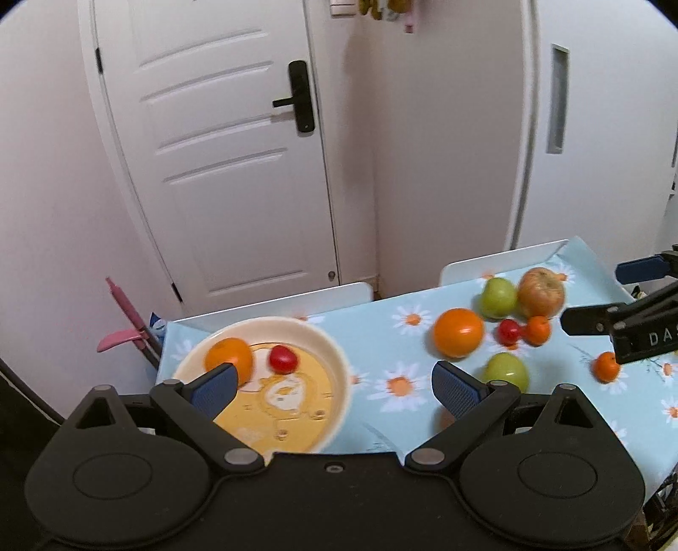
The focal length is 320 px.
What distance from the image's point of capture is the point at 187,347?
36.1cm

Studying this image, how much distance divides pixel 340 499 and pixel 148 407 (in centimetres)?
6.8

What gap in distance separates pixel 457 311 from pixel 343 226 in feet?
3.427

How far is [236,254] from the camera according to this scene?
130.5 centimetres

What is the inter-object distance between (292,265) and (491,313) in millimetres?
1114

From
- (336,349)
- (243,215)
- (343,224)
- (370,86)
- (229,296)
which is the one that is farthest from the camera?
(229,296)

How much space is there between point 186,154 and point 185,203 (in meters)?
0.198

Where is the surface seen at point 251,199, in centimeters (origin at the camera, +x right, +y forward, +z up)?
(-32.9, 117.0, 36.8)

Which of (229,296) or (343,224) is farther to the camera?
(229,296)

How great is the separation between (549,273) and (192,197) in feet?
3.878

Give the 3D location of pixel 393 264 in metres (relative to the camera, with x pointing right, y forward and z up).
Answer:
(0.235, 1.248, 0.116)

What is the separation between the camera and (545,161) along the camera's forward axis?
0.422m

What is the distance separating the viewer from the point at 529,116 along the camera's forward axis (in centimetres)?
36.6

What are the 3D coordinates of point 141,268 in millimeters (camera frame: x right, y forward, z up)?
(-807, 1136, 102)

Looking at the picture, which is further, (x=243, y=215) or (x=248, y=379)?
(x=243, y=215)

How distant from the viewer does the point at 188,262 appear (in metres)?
1.274

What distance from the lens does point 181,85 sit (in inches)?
32.74

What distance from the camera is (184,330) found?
37.3 cm

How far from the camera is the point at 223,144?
1010 millimetres

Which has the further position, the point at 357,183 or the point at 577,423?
the point at 357,183

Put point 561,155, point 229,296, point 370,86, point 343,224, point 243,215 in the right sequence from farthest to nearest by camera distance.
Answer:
point 229,296, point 343,224, point 243,215, point 370,86, point 561,155

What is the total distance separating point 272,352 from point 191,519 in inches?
11.97

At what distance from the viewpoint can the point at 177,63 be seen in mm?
775
